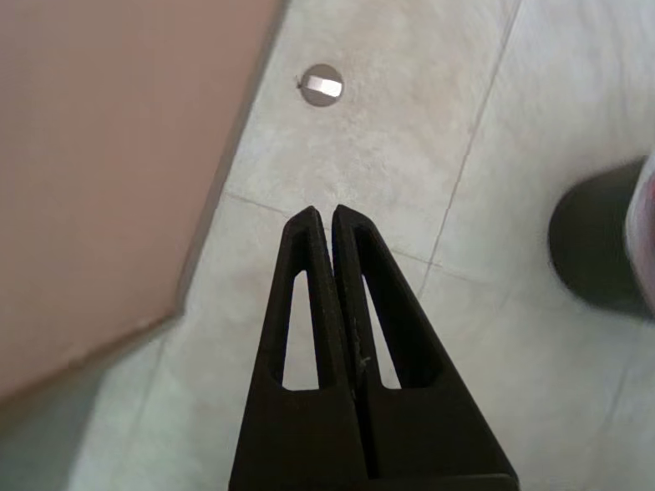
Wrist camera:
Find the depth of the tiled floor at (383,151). Roughly 75.7 centimeters
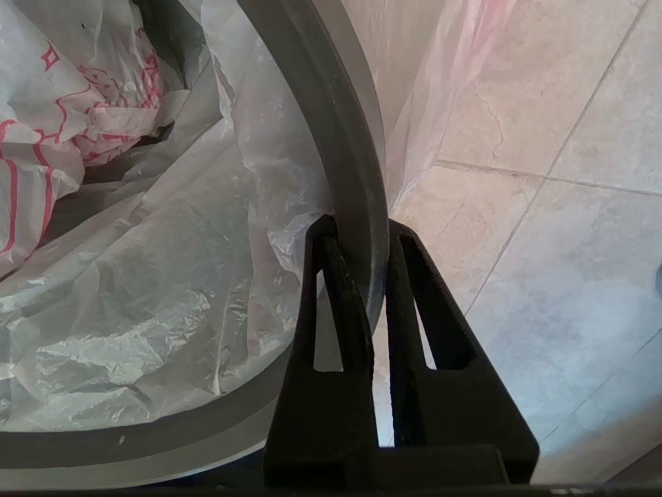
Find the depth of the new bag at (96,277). Roughly 18.8 centimeters
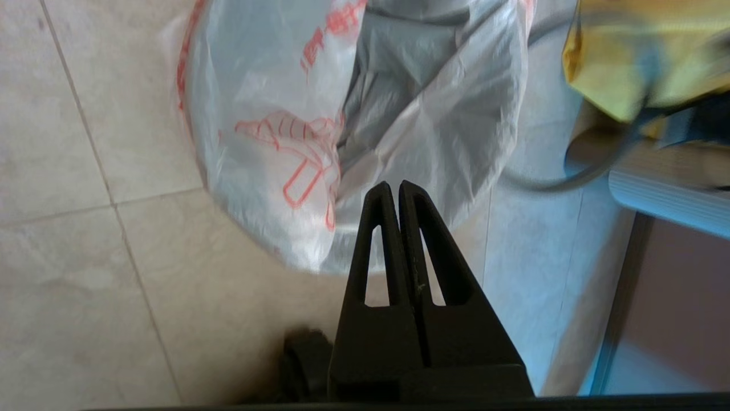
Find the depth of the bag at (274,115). Roughly 26.1 centimeters
